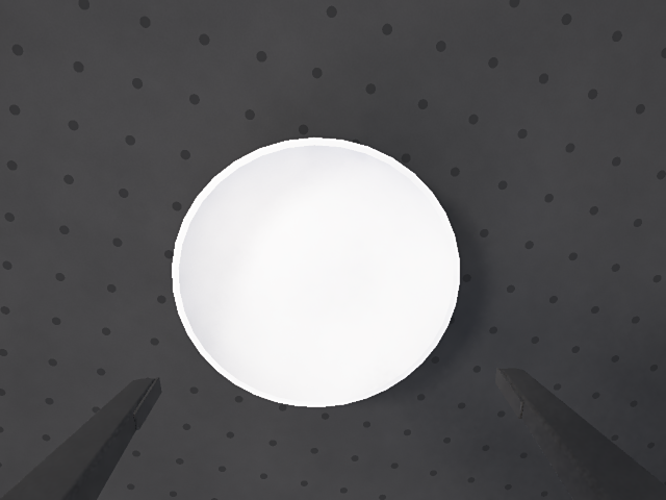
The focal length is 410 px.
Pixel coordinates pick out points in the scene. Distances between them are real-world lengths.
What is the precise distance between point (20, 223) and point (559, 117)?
281 millimetres

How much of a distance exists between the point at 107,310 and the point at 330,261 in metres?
0.127

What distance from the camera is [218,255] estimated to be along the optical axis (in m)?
0.210

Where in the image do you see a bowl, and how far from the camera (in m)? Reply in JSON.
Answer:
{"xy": [315, 272], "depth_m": 0.224}

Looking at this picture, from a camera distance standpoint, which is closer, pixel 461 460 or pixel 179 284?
pixel 179 284

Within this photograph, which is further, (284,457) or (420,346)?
(284,457)

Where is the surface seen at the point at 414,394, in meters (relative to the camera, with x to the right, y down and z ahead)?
(0.050, 0.089, 0.254)

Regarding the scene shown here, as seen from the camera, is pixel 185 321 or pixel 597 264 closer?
pixel 185 321

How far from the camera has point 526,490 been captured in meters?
0.281

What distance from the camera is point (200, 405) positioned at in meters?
0.250

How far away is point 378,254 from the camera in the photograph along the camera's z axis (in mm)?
222

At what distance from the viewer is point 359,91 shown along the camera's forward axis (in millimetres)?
201

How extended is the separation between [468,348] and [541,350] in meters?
0.045

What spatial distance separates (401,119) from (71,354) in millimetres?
224

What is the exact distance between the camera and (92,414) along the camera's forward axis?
0.249m

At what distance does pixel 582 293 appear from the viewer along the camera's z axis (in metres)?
0.239

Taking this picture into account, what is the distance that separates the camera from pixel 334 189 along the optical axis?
20.8 centimetres

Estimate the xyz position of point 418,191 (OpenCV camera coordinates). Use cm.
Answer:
(3.9, -2.6, 18.6)
